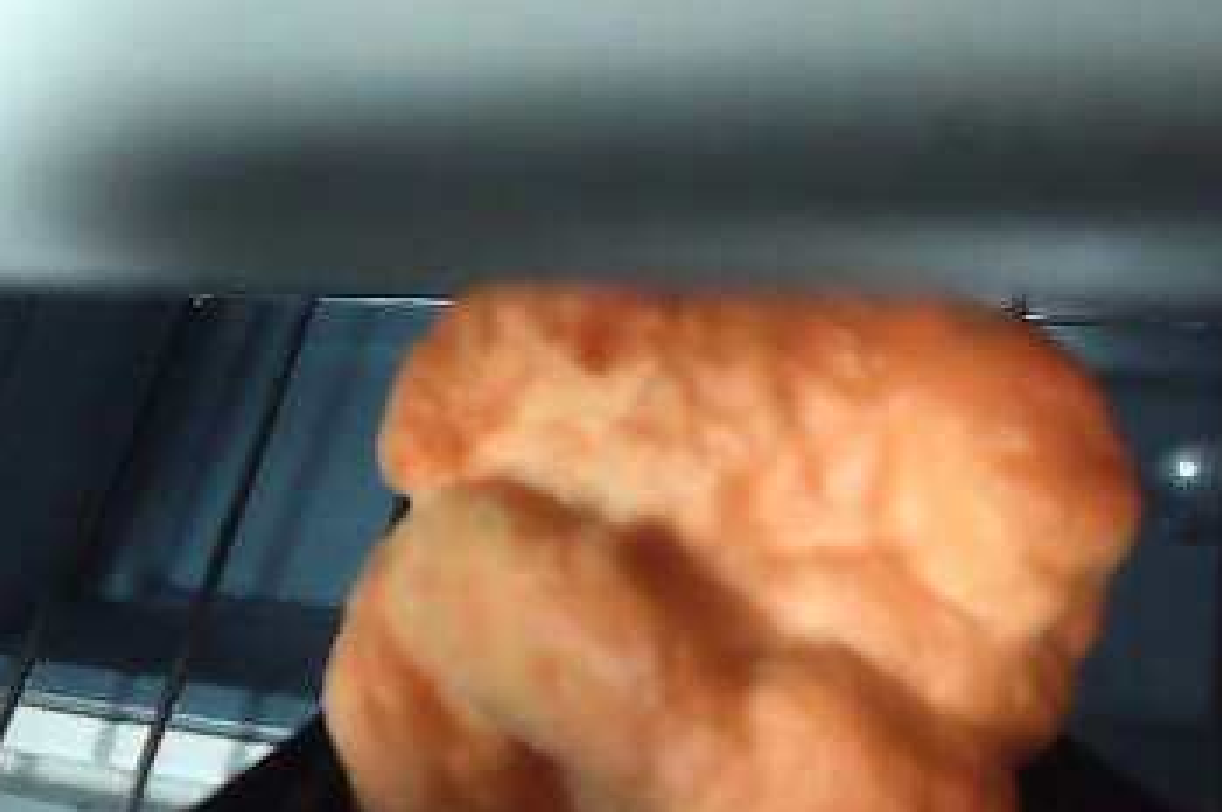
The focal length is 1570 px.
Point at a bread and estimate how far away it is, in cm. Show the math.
Position in the image: (726, 614)
Opposite edges: (333, 736), (1014, 788)
Size in the image = √((1014 − 333)² + (788 − 736)²) = 683 px
True size ≈ 4.2 cm
Depth = focal length × true size ÷ size in the image = 1570 × 4.2 ÷ 683 = 9.7 cm
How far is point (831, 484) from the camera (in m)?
0.095
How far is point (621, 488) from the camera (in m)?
0.096
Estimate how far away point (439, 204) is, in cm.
6.5
